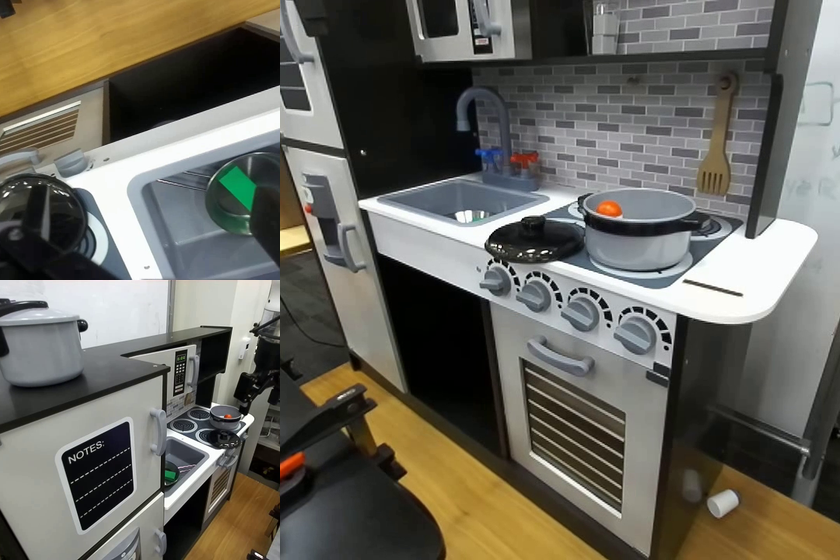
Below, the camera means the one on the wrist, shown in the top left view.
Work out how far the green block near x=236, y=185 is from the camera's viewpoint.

Estimated at 0.498m.

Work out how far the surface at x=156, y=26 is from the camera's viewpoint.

Estimated at 0.867m.

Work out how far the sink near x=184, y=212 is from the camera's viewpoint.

Estimated at 0.534m.

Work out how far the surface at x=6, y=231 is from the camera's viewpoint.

Estimated at 0.110m.

